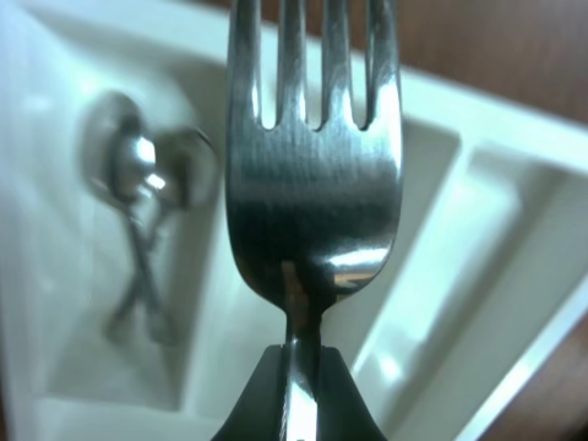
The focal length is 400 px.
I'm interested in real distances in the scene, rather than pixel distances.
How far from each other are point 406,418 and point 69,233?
0.308 m

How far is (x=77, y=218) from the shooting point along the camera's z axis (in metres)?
0.253

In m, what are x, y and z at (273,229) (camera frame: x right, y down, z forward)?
(-0.004, 0.002, 0.082)

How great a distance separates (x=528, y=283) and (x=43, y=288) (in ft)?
1.003

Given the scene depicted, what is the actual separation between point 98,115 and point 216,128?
6.5 centimetres

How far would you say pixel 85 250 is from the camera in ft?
0.881

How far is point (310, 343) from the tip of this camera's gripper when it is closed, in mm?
8

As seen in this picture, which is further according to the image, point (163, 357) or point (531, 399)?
point (531, 399)

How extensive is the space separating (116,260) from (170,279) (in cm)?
3.9

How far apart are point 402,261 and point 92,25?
19.3 centimetres

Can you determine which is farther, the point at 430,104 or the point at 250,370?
the point at 250,370

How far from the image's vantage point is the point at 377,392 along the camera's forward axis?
13.43 inches

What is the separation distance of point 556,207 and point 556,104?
2.48 inches

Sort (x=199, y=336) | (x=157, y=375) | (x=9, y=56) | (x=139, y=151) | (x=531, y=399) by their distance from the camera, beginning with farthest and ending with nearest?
1. (x=531, y=399)
2. (x=157, y=375)
3. (x=199, y=336)
4. (x=139, y=151)
5. (x=9, y=56)

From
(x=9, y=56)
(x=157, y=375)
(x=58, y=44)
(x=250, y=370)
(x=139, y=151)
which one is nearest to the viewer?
(x=9, y=56)

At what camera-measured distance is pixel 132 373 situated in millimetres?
294

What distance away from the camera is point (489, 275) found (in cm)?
27.7

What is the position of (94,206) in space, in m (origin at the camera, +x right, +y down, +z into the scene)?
(-0.128, -0.009, 0.256)

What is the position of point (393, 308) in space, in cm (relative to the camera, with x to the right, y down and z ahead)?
(7.4, 6.5, 29.5)

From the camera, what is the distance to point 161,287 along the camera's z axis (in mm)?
284

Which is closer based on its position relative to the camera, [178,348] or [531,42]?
[531,42]

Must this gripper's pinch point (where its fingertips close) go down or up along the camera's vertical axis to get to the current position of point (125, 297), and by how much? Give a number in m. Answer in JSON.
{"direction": "down", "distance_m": 0.021}

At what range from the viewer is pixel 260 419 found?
61mm

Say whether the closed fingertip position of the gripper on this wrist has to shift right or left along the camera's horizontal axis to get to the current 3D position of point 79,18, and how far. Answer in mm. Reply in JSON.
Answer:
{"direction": "left", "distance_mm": 94}

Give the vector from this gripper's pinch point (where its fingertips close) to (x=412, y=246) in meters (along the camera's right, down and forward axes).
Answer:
(0.064, -0.020, 0.121)

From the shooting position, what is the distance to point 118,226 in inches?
10.32

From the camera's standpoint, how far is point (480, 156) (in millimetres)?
235
